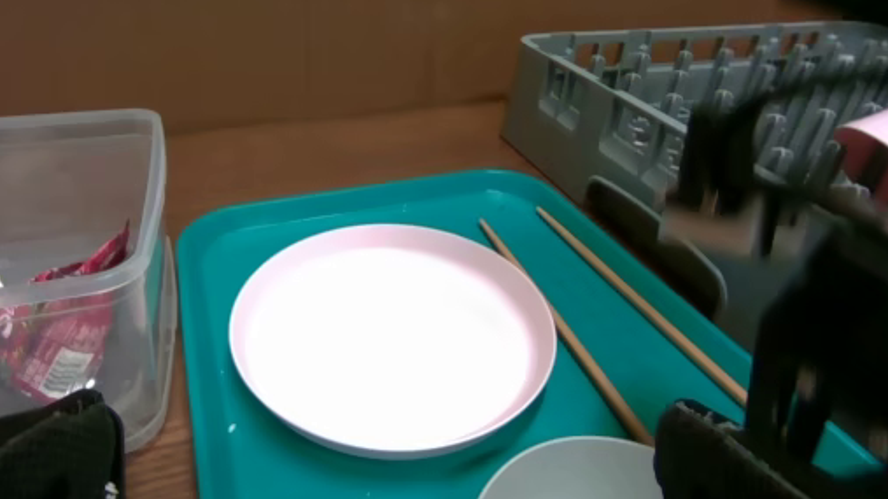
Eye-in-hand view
The horizontal offset in the image from the tool tip to the plate at (394, 338) is 0.2 in to the right.
The remaining forward travel before the fingers are even with the plate at (394, 338) is 8.0 in.
